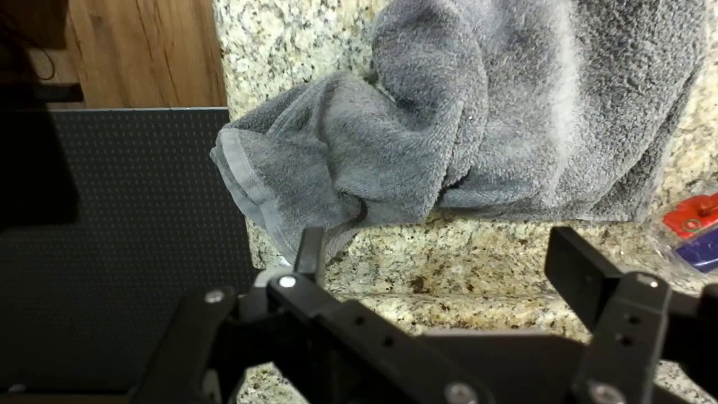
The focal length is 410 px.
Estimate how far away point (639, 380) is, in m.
0.072
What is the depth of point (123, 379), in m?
1.800
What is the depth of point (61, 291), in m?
1.598
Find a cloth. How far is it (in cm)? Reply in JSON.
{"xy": [387, 152], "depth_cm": 28.9}
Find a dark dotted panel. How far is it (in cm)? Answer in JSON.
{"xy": [151, 168], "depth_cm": 137.6}
